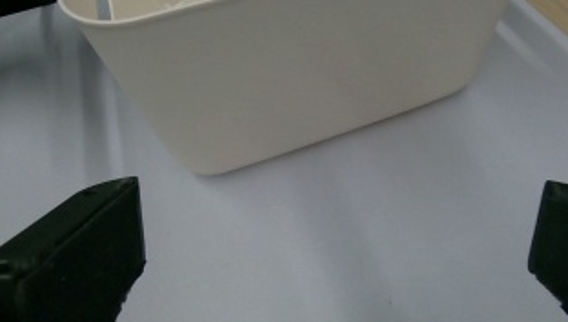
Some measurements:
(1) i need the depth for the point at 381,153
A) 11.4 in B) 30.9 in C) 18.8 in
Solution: A) 11.4 in
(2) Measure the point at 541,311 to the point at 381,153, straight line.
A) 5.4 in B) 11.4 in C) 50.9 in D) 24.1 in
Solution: A) 5.4 in
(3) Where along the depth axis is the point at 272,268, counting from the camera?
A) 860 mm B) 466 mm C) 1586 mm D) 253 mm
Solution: D) 253 mm
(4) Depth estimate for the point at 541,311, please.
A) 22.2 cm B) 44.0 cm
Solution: A) 22.2 cm
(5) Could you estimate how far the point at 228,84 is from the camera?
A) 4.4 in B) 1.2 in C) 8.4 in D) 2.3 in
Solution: C) 8.4 in
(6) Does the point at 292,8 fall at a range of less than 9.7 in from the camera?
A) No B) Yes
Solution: B) Yes
